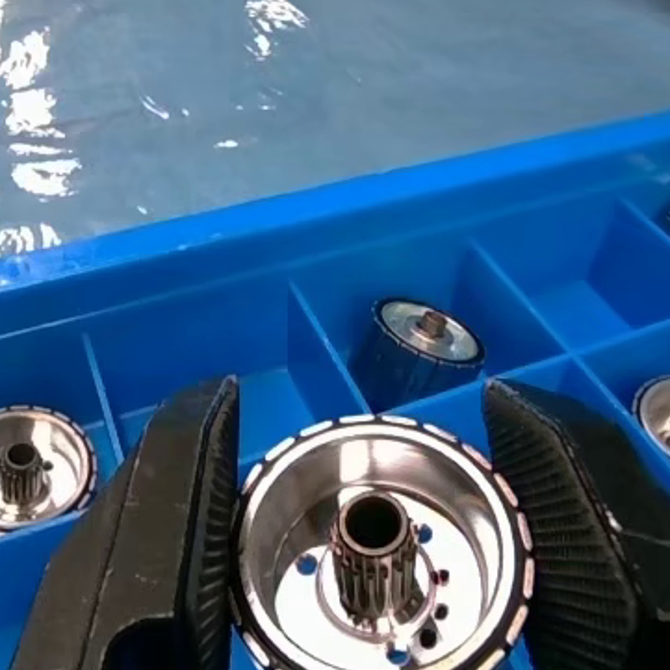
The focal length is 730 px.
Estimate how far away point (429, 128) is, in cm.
32.6
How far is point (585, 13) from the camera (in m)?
0.421
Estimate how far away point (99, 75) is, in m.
0.352
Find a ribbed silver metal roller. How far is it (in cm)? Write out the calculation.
Position in the image: (385, 563)
Edge pixels: (236, 578), (533, 578)
Apparent size = 533 - 236 = 297 px
Actual size ~ 3.2 cm
Distance from the camera = focal length * actual size / apparent size = 730 * 3.2 / 297 = 7.9 cm
